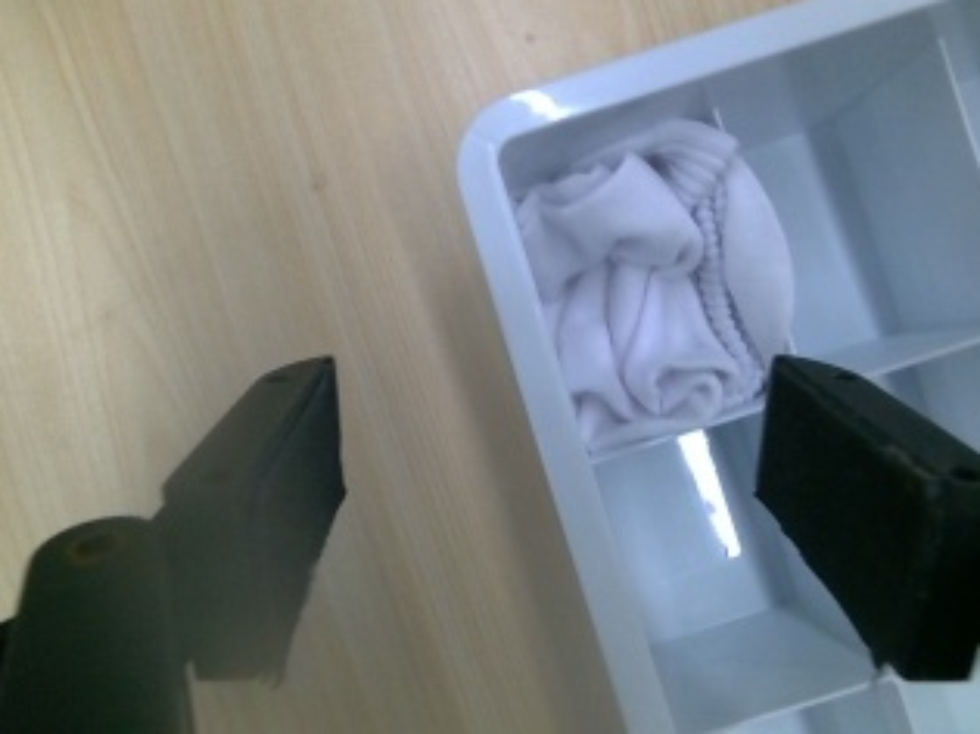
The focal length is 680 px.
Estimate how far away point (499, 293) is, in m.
0.140
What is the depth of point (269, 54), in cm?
22.5
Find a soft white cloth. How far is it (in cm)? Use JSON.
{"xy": [654, 241], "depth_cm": 16.1}
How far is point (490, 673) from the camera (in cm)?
22.2
